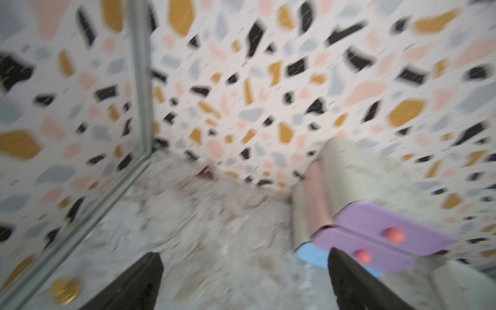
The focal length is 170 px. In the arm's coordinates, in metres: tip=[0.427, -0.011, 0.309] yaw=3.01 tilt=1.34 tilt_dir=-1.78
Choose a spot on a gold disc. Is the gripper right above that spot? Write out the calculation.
Gold disc: at (64, 290)
Where the gripper would land: below the image
Offset right in the image ≈ -0.200 m
Offset up in the image ≈ 0.041 m
Image right, in the arm's axes = (cos(yaw), sin(yaw)) = (cos(3.01), sin(3.01)) = (-0.991, 0.131)
Image up, in the arm's axes = (-sin(yaw), cos(yaw)) = (-0.131, -0.991)
Move = offset right × image right + offset up × image up = -0.200 × (-0.991, 0.131) + 0.041 × (-0.131, -0.991) = (0.193, -0.067) m
Target = tip + move = (0.427, -0.011) + (0.193, -0.067) = (0.620, -0.078) m
Length of the move = √(0.193² + (-0.067)²) = 0.204 m
Lined up (within 0.02 m)? 0.204 ≥ 0.02, so no
